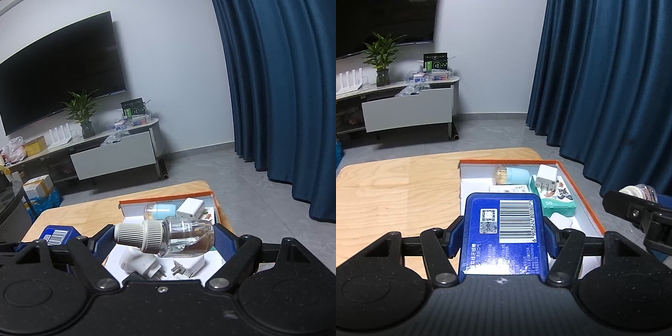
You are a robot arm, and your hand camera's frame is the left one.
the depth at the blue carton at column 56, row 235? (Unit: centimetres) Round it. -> 18 centimetres, roughly.
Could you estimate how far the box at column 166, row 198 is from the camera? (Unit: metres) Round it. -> The camera is 0.43 metres from the box at column 166, row 198.
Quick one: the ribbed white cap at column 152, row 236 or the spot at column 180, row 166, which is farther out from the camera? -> Farther: the spot at column 180, row 166
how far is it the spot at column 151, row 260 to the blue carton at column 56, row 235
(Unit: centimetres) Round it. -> Best guess: 16 centimetres.
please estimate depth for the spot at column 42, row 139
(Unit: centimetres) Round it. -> That's 152 centimetres.
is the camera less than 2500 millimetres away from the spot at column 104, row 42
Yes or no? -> yes
